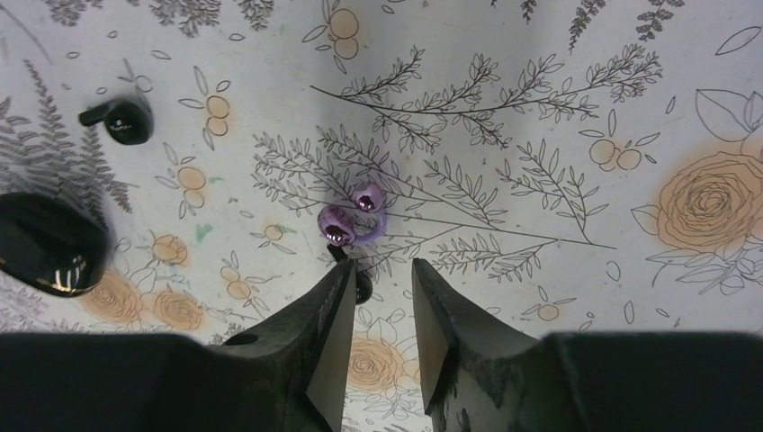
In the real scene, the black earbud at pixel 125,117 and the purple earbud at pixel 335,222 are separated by nine centimetres, point to point.
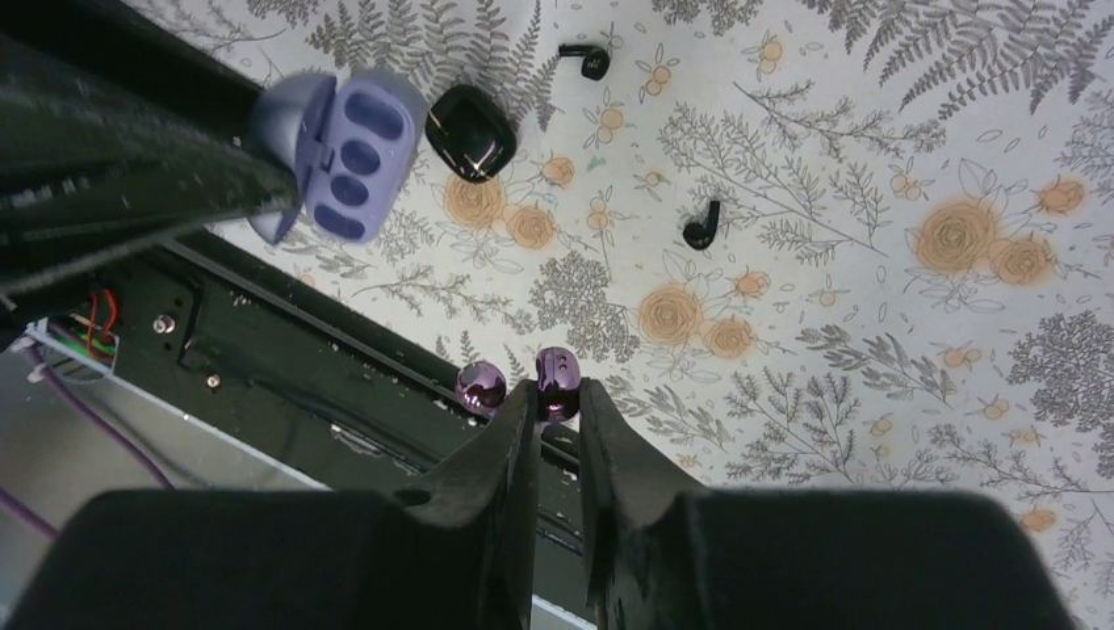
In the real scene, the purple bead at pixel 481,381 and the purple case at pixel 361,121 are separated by ten centimetres, point to point.
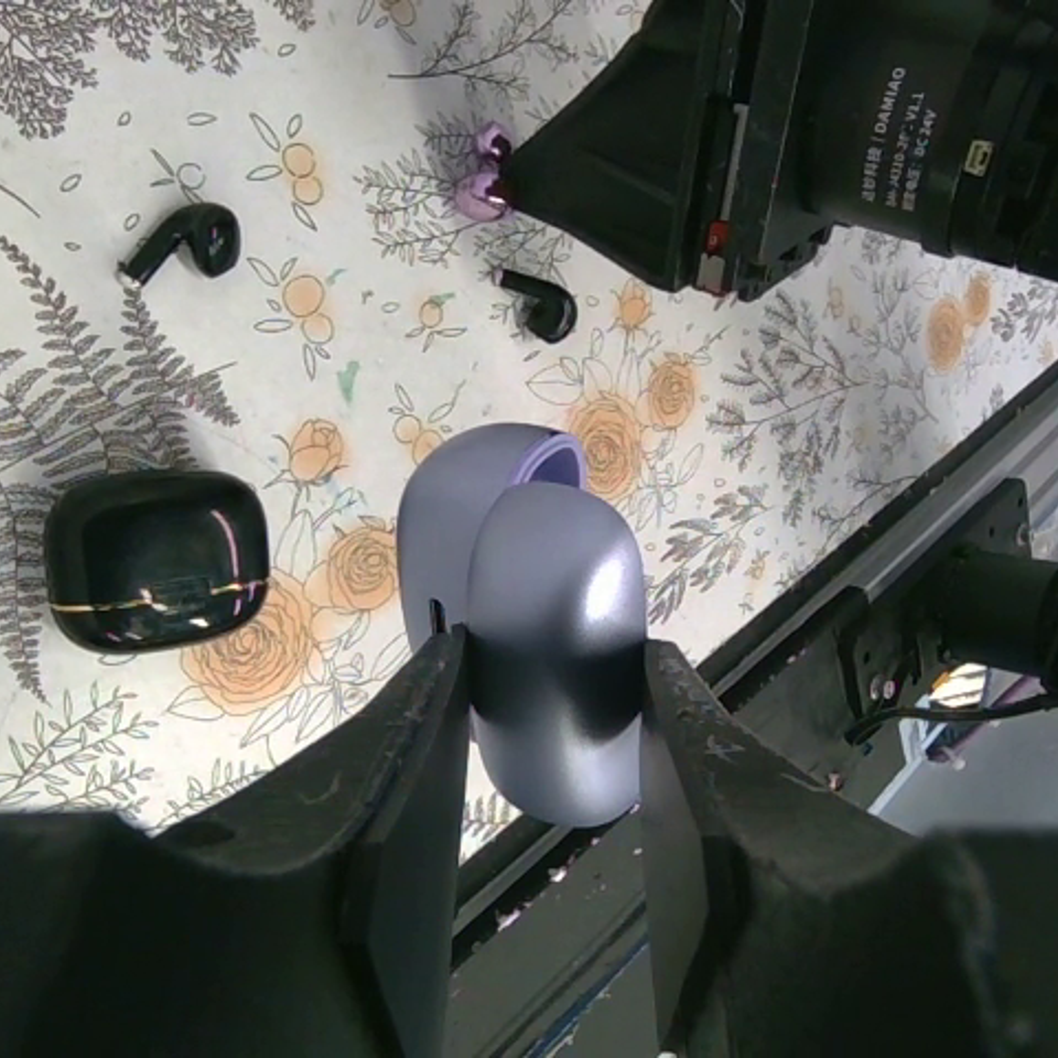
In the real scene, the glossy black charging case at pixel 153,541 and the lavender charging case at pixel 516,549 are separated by thirteen centimetres, point to point.
